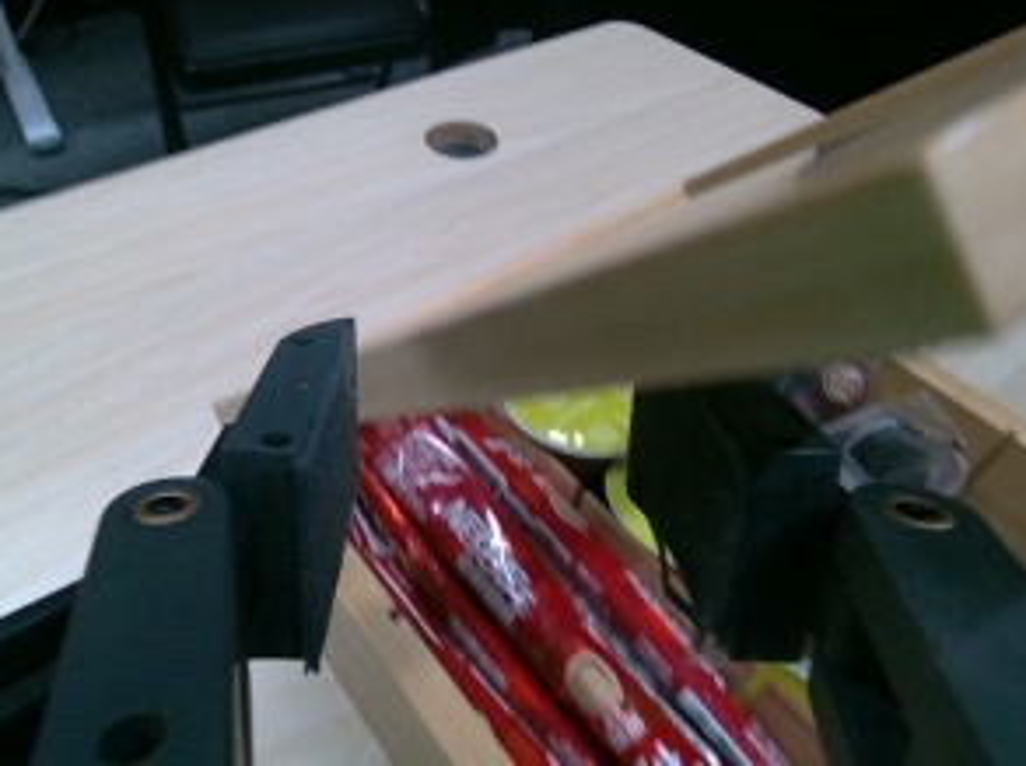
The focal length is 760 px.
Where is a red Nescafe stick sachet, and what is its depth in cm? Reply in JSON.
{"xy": [421, 466], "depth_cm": 23.9}
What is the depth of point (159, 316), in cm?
38.9
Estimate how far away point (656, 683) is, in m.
0.202
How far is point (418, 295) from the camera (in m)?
0.407
